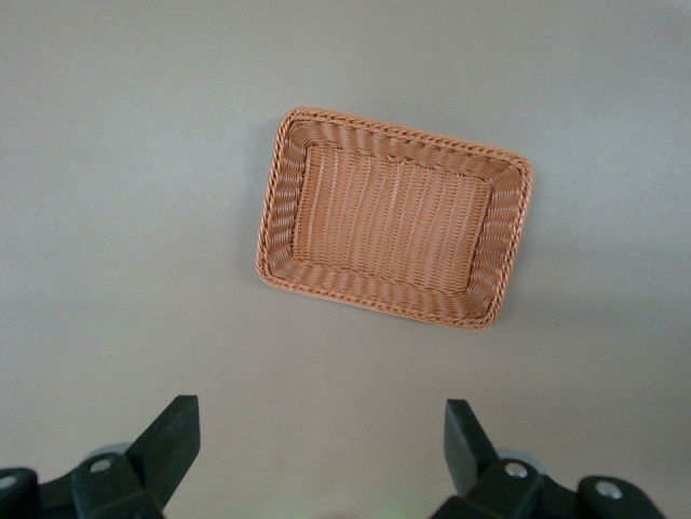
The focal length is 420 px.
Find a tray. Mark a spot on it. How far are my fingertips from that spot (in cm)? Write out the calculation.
Where the fingertips would meet: pixel (322, 422), depth ≈ 16.4 cm
Tray: pixel (390, 218), depth ≈ 62.0 cm
Ahead = object depth - fingertip depth = 62.0 - 16.4 = 45.6 cm
Right of the fingertips ≈ 7.2 cm
Down from the fingertips ≈ -12.9 cm
Total distance = √(ahead² + right² + down²) = √(45.6² + 7.2² + (-12.9)²) = 47.9 cm
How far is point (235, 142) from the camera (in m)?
0.613
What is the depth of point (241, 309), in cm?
65.3
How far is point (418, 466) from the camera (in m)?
0.681
